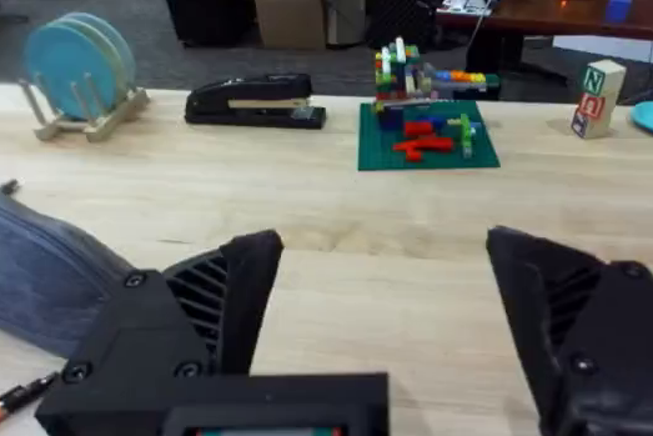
Input: From this vantage point, how far off is the black stapler (centimeters)? Number only.
Output: 58.1
Input: Measure the width of the black stapler from the image. [centimeters] Number only.
Output: 6.0
